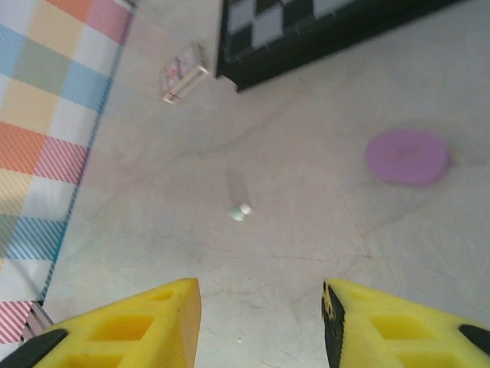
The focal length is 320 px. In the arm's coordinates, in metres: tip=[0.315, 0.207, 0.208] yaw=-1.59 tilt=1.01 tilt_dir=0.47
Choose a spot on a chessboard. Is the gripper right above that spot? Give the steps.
Chessboard: pixel (269, 9)
Going straight down, the gripper lands at: (416, 298)
Offset right in the image: about -0.087 m
Offset up in the image: about 0.306 m
Image right, in the arm's axes = (cos(yaw), sin(yaw)) = (cos(-1.59), sin(-1.59)) = (-0.019, -1.000)
Image up, in the arm's axes = (-sin(yaw), cos(yaw)) = (1.000, -0.019)
Move = offset right * image right + offset up * image up = -0.087 * (-0.019, -1.000) + 0.306 * (1.000, -0.019) = (0.308, 0.081) m
Target = tip + move = (0.315, 0.207) + (0.308, 0.081) = (0.623, 0.288) m
Length of the move = sqrt(0.308^2 + 0.081^2) = 0.318 m
Lined up (within 0.02 m)? 0.318 >= 0.02, so no
